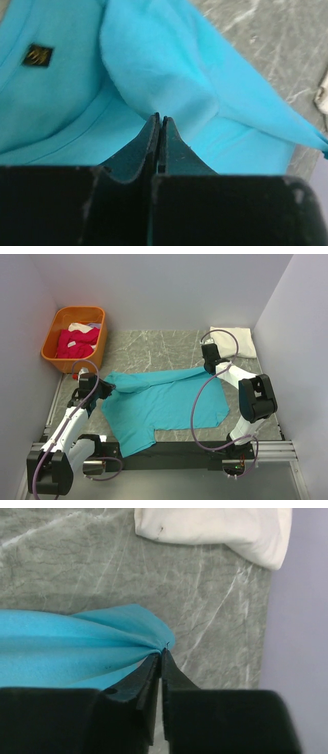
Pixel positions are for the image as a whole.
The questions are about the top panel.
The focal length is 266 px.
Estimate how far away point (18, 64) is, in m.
0.178
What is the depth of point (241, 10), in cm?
34.4
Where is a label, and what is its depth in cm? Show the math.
Position in the image: (37, 55)
Edges: (35, 66), (40, 45)
Size in the image = sqrt((40 - 35)^2 + (66 - 45)^2) = 22 px
Real size: about 1.5 cm
Distance from the camera = focal length * real size / size in the image = 266 * 1.5 / 22 = 18.1 cm
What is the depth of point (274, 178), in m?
0.033
